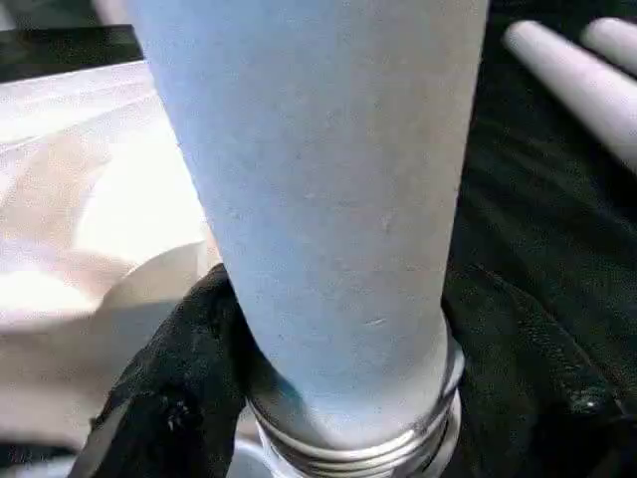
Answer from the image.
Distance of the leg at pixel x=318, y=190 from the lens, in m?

0.050 meters

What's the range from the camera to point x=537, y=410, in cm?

6.5 centimeters

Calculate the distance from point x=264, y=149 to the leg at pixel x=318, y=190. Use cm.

0.8 centimeters

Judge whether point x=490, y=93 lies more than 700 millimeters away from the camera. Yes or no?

no

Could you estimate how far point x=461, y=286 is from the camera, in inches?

3.4 inches

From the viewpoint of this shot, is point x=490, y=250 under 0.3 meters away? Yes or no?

yes

